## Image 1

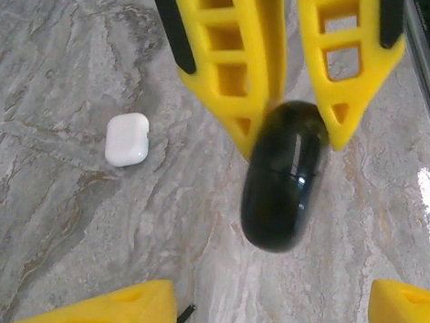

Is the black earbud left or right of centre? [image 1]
Right.
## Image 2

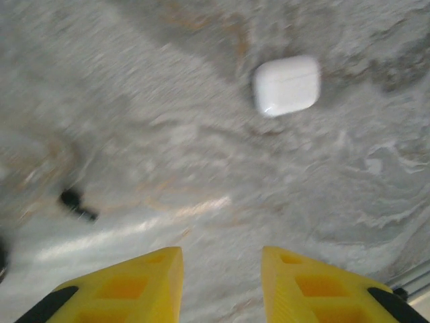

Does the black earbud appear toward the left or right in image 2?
Left.
